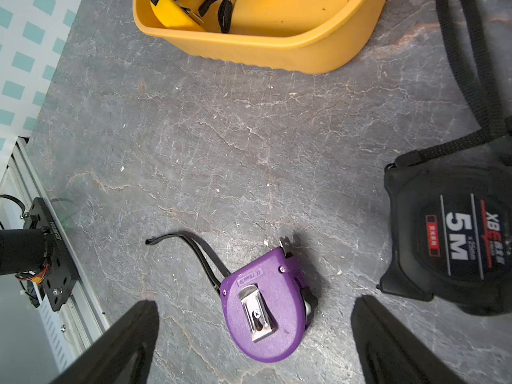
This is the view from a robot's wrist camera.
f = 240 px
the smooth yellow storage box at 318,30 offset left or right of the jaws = 3.8 cm to the right
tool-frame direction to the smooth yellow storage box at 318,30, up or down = up
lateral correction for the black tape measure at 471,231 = right
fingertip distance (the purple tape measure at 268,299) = 9.1 cm
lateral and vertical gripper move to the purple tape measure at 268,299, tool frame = 0.9 cm to the right, 6.6 cm down
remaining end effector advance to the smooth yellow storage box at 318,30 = 11.0 cm
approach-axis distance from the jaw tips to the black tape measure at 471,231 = 3.3 cm
